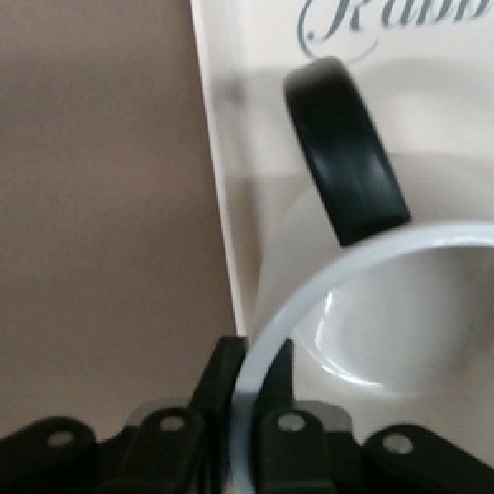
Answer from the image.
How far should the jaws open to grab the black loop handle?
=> 1.5 centimeters.
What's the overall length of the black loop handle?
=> 3.6 centimeters.
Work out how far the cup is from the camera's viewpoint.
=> 20.4 centimeters.
